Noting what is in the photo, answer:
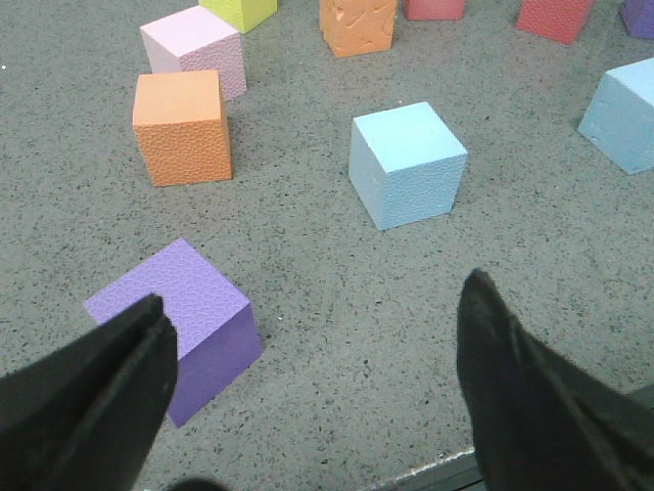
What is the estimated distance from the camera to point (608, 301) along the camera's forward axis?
324 millimetres

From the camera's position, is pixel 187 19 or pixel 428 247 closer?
pixel 428 247

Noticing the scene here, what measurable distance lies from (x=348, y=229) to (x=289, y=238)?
1.70 inches

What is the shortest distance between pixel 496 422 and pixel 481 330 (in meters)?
0.017

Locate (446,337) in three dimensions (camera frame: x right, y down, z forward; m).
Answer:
(0.072, 0.070, 0.306)

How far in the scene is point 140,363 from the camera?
8.9 centimetres

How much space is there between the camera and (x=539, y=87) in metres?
0.475

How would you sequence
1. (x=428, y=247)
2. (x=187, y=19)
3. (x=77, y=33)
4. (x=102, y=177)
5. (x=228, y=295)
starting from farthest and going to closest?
(x=77, y=33) → (x=187, y=19) → (x=102, y=177) → (x=428, y=247) → (x=228, y=295)

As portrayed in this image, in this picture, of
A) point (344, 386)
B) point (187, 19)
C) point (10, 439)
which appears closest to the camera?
point (10, 439)

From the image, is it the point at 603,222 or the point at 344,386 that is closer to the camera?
the point at 344,386

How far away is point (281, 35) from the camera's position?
532mm

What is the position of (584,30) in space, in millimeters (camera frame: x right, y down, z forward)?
(276, -207, 544)

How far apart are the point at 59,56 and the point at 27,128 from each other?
0.367 feet

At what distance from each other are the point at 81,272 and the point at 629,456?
1.105 feet

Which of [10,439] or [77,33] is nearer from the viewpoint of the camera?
[10,439]

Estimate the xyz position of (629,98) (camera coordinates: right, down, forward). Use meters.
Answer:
(0.226, -0.093, 0.378)

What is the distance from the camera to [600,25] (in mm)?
552

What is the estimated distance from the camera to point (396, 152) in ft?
1.076

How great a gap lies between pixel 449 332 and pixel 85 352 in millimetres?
259

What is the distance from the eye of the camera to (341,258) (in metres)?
0.344

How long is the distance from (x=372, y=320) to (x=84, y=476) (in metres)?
0.248

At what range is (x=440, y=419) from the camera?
0.901 feet

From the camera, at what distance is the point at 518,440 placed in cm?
8.6
